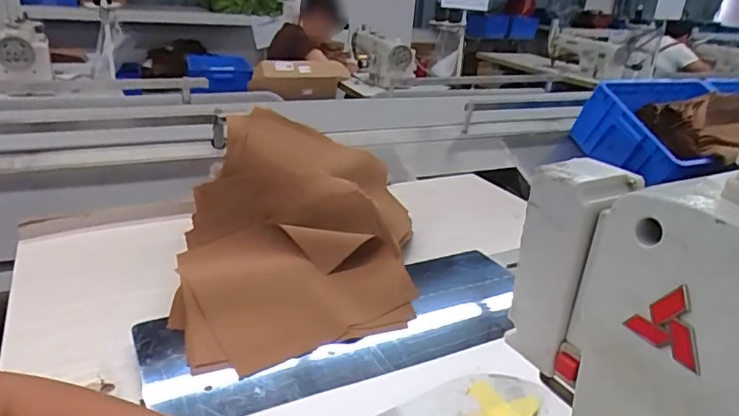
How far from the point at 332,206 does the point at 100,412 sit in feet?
1.234

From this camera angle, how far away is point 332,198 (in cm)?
66.4

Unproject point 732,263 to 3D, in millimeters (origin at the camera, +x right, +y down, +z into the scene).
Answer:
(152, 23, 221)

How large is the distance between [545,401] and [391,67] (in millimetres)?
2367

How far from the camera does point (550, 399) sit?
469 millimetres

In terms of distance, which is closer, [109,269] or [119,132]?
[109,269]

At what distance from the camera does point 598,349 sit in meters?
0.292

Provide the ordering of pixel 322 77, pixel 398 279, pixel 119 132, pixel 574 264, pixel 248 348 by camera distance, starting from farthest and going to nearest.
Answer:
pixel 322 77 → pixel 119 132 → pixel 398 279 → pixel 248 348 → pixel 574 264

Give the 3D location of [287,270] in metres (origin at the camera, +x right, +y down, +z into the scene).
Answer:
(-0.093, 0.071, 0.598)

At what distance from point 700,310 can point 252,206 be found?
50.7 cm

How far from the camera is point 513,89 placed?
7.537ft

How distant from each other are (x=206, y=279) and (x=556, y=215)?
1.335 ft

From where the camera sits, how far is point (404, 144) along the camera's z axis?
57.62 inches

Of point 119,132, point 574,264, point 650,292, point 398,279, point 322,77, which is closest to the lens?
point 650,292

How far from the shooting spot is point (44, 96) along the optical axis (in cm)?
177.0

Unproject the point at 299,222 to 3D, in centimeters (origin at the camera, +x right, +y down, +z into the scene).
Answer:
(-8.4, 1.7, 63.6)

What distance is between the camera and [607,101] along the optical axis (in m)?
1.592

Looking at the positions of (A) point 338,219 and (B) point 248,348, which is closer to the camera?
(B) point 248,348

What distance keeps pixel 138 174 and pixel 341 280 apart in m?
0.711

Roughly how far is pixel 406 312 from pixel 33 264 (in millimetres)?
489

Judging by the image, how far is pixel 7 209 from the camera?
1012 mm

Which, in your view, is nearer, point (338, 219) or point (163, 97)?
point (338, 219)

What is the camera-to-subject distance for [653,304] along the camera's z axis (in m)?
0.249
